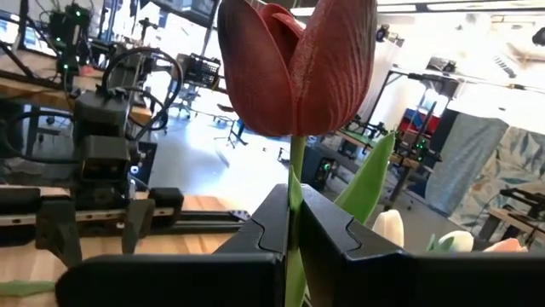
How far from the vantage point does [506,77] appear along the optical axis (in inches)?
182.46

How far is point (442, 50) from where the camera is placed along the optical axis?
16.415ft

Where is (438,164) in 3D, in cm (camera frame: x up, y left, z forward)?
(-23.2, -287.0, 467.3)

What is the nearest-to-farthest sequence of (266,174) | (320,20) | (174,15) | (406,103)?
(320,20)
(266,174)
(174,15)
(406,103)

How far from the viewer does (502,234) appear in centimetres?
243.7

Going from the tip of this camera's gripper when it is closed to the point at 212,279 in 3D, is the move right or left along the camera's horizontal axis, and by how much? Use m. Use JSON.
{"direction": "left", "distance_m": 0.018}

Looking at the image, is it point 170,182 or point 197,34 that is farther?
point 197,34

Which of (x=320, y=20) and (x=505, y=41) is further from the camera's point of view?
(x=505, y=41)

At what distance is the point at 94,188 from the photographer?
1.027ft

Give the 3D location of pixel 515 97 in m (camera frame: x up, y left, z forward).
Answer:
(0.878, -4.081, 4.544)

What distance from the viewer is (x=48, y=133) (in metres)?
2.333

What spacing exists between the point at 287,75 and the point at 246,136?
16.352 ft

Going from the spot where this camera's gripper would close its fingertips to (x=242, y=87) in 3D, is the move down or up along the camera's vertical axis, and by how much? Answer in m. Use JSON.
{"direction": "up", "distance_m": 0.039}

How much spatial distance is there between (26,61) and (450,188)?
5.380 metres

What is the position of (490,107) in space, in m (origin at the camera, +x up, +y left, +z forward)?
(0.762, -3.851, 4.788)

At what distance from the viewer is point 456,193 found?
444.6 cm

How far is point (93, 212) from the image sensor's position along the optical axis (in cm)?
31.1

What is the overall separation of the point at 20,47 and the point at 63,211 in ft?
7.549

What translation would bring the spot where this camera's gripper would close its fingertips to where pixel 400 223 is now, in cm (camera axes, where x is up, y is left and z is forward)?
(-5.8, -12.7, 18.1)

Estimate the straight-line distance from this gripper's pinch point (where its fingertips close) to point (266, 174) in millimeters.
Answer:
3596

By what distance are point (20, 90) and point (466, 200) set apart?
5339 mm

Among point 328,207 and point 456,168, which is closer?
point 328,207

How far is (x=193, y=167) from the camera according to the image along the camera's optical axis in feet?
10.280

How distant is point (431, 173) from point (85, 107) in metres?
5.364

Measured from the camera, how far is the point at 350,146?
3.942m

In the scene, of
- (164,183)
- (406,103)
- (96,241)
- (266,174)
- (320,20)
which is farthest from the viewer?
(406,103)

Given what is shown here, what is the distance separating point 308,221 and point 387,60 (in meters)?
5.530
